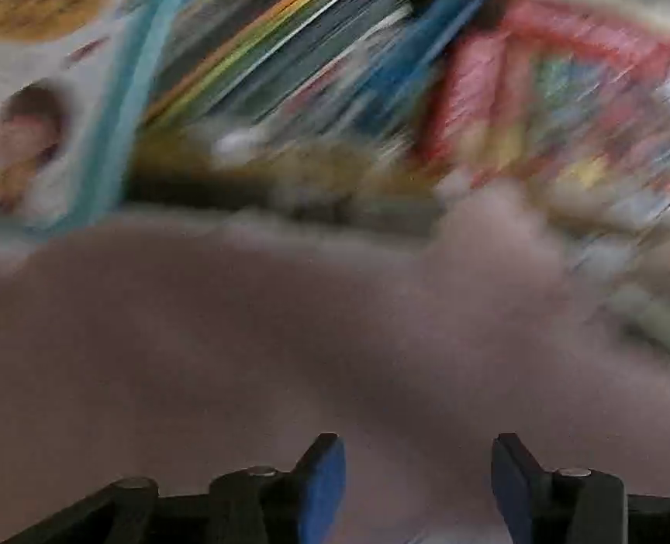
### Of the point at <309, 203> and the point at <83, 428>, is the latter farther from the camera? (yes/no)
no

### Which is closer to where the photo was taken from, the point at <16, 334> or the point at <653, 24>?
point at <16, 334>

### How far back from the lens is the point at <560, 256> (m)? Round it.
0.37

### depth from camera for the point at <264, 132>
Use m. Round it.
0.50

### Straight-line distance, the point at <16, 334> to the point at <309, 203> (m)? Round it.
0.27

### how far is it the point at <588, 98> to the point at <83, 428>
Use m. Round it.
0.48

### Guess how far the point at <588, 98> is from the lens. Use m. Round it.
0.48

